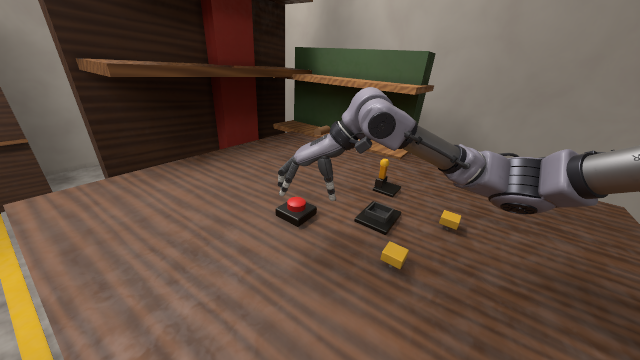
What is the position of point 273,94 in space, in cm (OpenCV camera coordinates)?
(-34.8, -64.0, 176.9)

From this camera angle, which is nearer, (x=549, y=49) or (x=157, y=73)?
(x=157, y=73)

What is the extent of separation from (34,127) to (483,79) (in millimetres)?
3958

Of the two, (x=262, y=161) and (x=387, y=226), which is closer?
(x=387, y=226)

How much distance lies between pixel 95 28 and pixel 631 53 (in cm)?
238.0

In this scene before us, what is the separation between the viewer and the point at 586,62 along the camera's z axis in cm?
121.8

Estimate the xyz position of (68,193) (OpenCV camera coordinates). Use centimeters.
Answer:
(-78.3, 4.2, 73.6)

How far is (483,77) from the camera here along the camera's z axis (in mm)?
1477

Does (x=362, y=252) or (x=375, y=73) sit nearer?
(x=362, y=252)

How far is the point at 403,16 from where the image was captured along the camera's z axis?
5.309 feet

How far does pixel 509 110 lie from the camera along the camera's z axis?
57.33 inches

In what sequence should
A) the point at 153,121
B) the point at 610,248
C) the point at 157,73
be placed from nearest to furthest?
the point at 610,248 → the point at 157,73 → the point at 153,121

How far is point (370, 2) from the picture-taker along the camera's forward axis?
1.708 metres

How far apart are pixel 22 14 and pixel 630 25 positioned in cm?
427.2

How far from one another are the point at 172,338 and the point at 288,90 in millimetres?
2338

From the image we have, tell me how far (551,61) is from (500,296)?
1483 mm

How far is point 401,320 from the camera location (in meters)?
0.434

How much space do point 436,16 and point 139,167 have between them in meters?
1.958

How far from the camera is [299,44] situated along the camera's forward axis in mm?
2158

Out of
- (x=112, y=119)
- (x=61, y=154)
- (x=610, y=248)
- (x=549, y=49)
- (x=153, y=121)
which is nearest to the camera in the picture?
(x=610, y=248)

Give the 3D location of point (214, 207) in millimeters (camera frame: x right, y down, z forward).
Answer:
(-321, 84, 719)

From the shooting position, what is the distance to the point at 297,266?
53.3cm

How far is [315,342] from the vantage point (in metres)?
0.391
